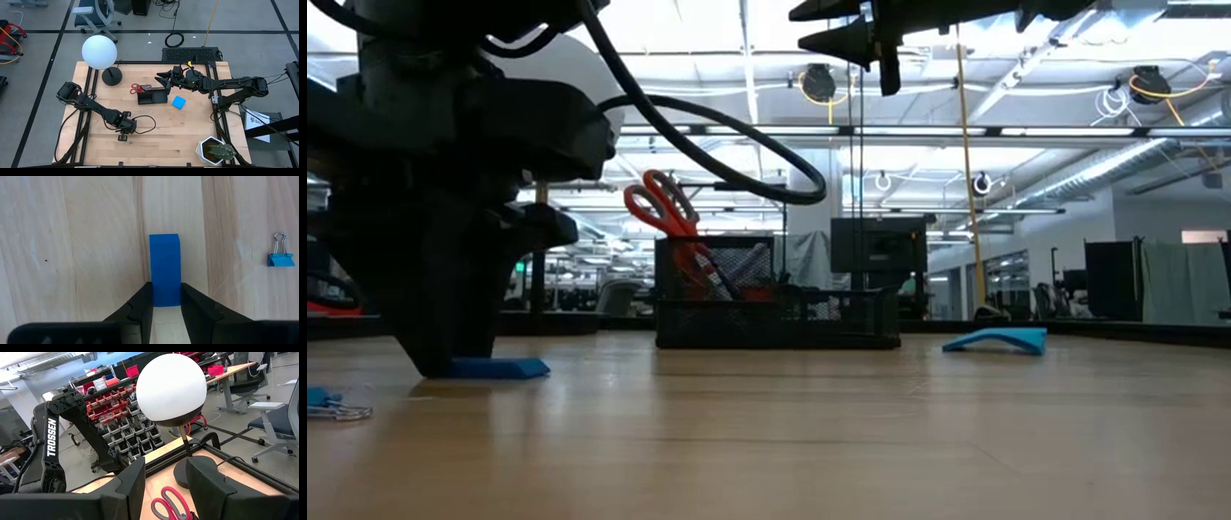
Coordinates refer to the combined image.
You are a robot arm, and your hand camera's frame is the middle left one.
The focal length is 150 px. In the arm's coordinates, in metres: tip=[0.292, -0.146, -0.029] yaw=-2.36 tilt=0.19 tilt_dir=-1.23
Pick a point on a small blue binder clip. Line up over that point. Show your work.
Small blue binder clip: pixel (281, 256)
Spot straight below the gripper: (164, 288)
Error right in the image: about 0.068 m
Error up in the image: about 0.025 m
Image right, in the arm's axes = (cos(yaw), sin(yaw)) = (cos(-2.36), sin(-2.36)) = (-0.710, -0.704)
Image up, in the arm's axes = (-sin(yaw), cos(yaw)) = (0.704, -0.710)
Move = error right * image right + error up * image up = 0.068 * (-0.710, -0.704) + 0.025 * (0.704, -0.710) = (-0.031, -0.066) m
New position = tip + move = (0.292, -0.146) + (-0.031, -0.066) = (0.261, -0.212) m
Length of the move = sqrt((-0.031)^2 + (-0.066)^2) = 0.073 m
Already lined up (within 0.02 m)? 0.073 >= 0.02, so no
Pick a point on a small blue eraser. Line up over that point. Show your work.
Small blue eraser: pixel (164, 264)
Spot straight below the gripper: (164, 288)
Error right in the image: about -0.003 m
Error up in the image: about 0.021 m
Image right, in the arm's axes = (cos(yaw), sin(yaw)) = (cos(-2.36), sin(-2.36)) = (-0.710, -0.704)
Image up, in the arm's axes = (-sin(yaw), cos(yaw)) = (0.704, -0.710)
Move = error right * image right + error up * image up = -0.003 * (-0.710, -0.704) + 0.021 * (0.704, -0.710) = (0.017, -0.013) m
New position = tip + move = (0.292, -0.146) + (0.017, -0.013) = (0.309, -0.159) m
Length of the move = sqrt(0.017^2 + (-0.013)^2) = 0.021 m
Already lined up (within 0.02 m)? 0.021 >= 0.02, so no
